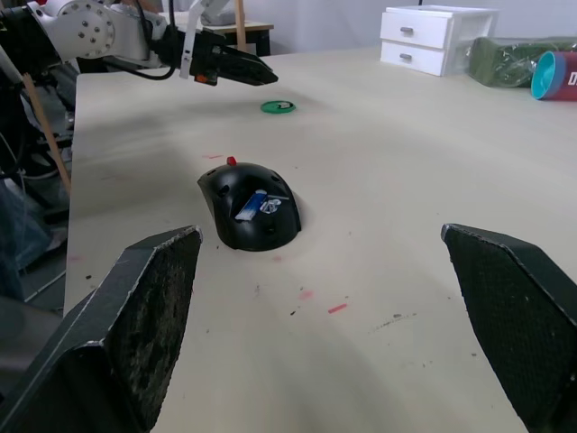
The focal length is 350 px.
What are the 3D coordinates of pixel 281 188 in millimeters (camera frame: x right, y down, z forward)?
(-4, -16, 256)

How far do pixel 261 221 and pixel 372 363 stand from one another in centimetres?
10.8

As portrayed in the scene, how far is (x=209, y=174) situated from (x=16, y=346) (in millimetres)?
265

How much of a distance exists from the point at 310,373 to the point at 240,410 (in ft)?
0.116

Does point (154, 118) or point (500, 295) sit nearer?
point (500, 295)

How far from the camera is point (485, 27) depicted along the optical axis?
25.04 inches

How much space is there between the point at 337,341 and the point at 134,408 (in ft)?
0.433

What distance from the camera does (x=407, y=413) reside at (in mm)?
148

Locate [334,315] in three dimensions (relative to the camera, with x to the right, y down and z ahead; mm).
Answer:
(25, 56, 194)

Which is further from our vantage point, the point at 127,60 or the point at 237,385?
the point at 127,60

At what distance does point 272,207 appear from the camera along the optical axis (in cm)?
24.1

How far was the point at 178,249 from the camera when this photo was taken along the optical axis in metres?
0.085

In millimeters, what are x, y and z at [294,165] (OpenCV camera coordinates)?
(6, -45, 355)

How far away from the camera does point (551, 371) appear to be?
0.204 ft

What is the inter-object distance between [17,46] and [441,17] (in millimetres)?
655

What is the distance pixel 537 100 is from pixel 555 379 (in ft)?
2.081

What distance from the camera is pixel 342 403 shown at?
152mm

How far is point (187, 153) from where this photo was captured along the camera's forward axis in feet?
1.241

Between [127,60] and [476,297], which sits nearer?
[476,297]

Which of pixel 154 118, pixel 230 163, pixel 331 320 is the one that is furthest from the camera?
pixel 154 118

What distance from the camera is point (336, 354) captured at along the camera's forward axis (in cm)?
17.3

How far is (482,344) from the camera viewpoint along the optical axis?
3.31 inches

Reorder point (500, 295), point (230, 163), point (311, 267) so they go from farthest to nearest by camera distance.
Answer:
point (230, 163) → point (311, 267) → point (500, 295)
